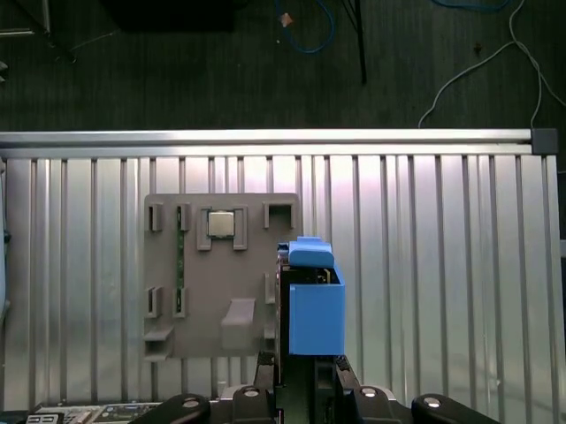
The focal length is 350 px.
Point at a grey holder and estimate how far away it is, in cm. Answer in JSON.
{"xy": [210, 243], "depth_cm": 45.8}
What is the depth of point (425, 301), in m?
0.484
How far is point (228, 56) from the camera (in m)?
1.307
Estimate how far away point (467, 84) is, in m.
1.351
